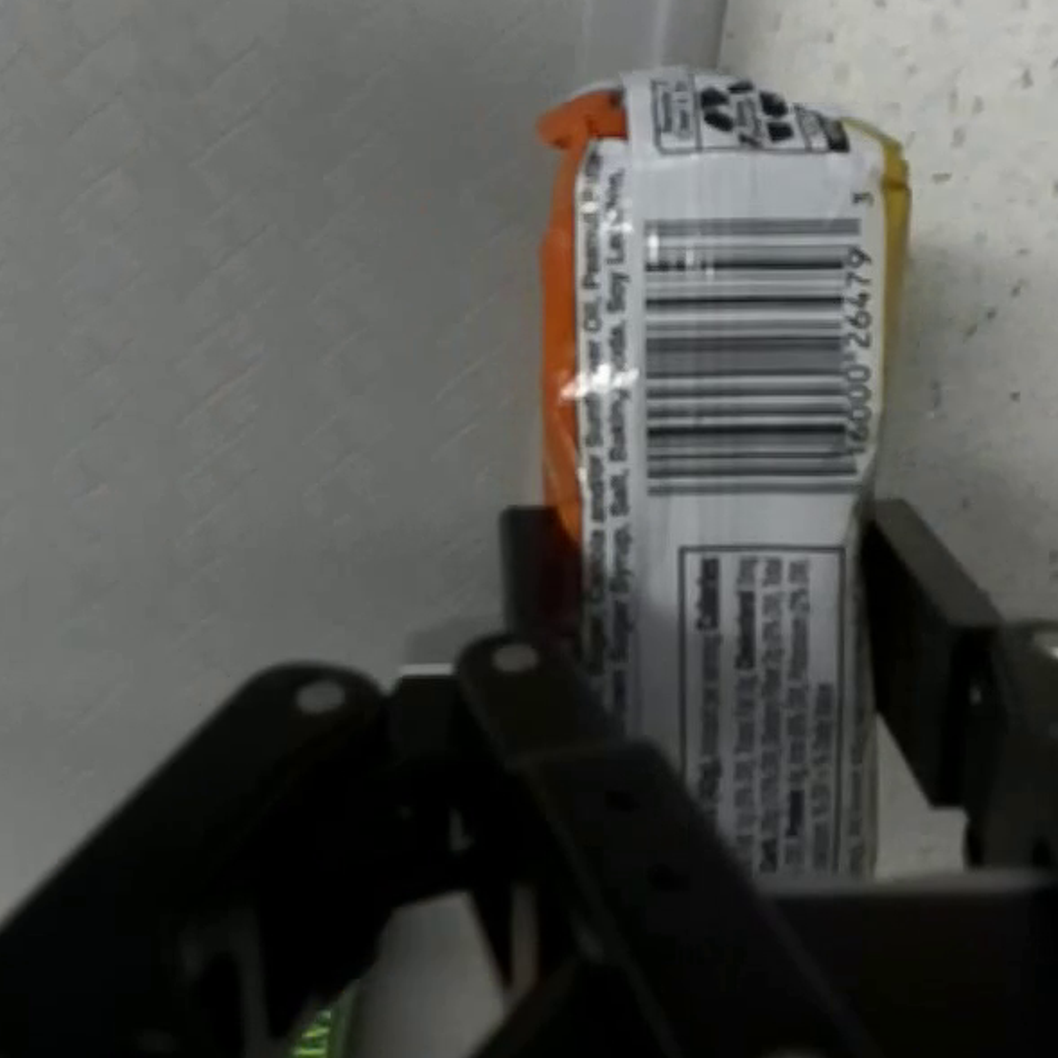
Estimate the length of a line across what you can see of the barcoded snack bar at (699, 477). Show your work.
Actual size ≈ 3.9 cm
Opposite edges: (545, 477), (870, 477)
Apparent size = 870 - 545 = 325 px
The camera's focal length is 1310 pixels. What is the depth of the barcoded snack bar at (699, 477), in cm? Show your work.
Distance from the camera = focal length * actual size / apparent size = 1310 * 3.9 / 325 = 15.7 cm
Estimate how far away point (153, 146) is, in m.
0.232
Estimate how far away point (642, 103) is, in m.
0.158
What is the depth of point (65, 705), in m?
0.258
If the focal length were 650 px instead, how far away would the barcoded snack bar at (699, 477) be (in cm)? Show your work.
Distance from the camera = focal length * actual size / apparent size = 650 * 3.9 / 325 = 7.8 cm
